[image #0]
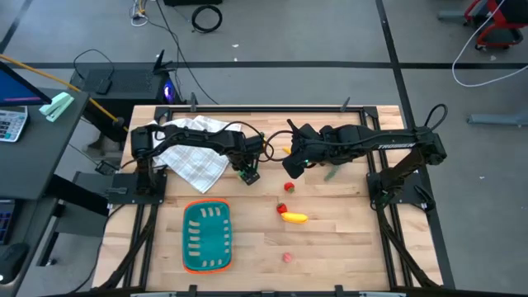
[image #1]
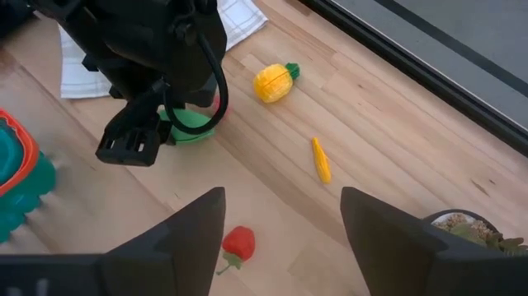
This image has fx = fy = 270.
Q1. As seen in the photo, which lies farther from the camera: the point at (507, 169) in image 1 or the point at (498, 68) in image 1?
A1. point at (498, 68) in image 1

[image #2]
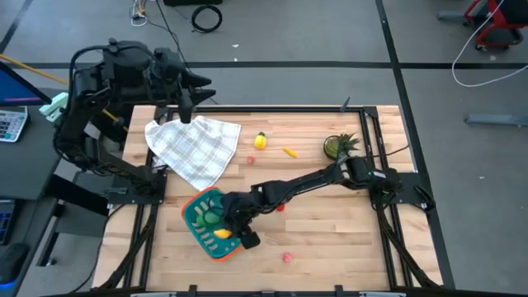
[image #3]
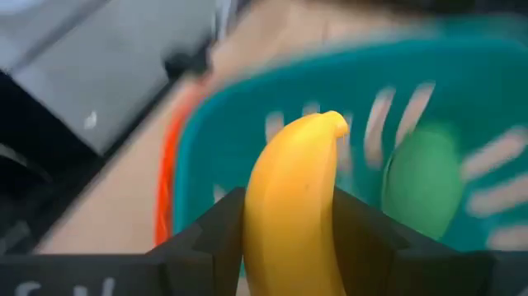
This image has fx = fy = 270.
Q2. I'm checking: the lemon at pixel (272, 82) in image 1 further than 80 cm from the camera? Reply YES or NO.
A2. NO

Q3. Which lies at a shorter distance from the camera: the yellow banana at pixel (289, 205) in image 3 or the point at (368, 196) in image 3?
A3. yellow banana at pixel (289, 205) in image 3

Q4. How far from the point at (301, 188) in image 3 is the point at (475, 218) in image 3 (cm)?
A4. 16.5

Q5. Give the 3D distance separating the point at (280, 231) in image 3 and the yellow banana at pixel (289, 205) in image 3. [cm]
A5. 0.9

